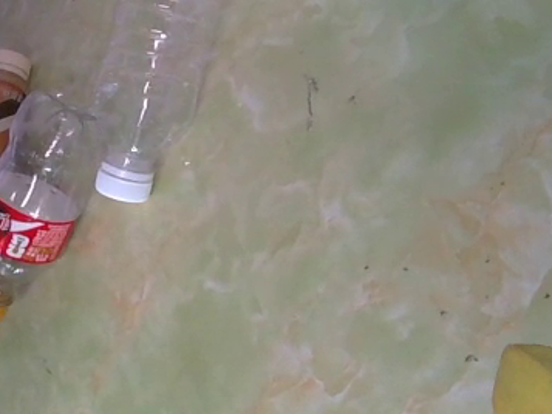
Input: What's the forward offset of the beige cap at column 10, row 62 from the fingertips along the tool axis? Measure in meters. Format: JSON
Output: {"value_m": 0.376}
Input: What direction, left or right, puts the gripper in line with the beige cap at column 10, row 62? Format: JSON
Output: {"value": "left"}
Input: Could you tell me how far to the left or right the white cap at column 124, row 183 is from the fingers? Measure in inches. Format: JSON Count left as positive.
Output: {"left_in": 1.9}
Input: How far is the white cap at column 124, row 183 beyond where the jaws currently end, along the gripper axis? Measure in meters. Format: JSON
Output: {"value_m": 0.232}
